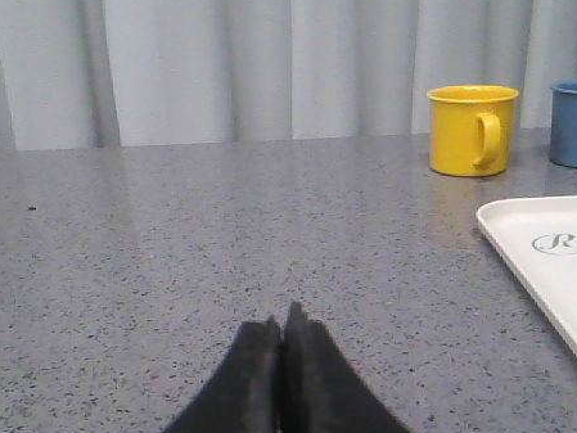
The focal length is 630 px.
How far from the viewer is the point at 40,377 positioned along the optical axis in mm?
291

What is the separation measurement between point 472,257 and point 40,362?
0.25 meters

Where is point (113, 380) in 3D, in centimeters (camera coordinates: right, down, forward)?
(-7.9, 7.4, 28.4)

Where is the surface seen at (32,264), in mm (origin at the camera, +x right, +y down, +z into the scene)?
(-169, 31, 416)

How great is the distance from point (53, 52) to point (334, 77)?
30.3 cm

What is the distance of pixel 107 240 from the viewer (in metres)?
0.45

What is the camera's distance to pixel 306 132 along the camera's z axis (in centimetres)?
71.0

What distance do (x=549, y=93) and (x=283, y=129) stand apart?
29.3 centimetres

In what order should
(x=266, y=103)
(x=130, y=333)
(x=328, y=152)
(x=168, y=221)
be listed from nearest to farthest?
(x=130, y=333) → (x=168, y=221) → (x=328, y=152) → (x=266, y=103)

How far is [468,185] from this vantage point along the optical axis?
0.53 m

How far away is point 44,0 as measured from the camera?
2.164ft

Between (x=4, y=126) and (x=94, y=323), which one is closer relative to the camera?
(x=94, y=323)

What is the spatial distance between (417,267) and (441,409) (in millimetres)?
135

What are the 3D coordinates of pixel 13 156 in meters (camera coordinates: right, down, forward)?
(-0.306, -0.067, 0.705)

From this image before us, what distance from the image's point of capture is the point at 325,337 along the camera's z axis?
0.366 ft

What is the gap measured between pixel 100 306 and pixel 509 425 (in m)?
0.22

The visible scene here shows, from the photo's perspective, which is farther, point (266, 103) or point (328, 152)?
point (266, 103)

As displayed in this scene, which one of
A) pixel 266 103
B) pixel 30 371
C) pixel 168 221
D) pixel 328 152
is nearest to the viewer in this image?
pixel 30 371

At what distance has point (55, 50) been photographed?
2.224 feet

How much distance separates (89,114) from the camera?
27.88 inches

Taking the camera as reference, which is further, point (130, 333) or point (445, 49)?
point (445, 49)

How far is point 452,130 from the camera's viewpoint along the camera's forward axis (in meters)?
0.54

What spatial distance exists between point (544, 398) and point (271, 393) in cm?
19.9
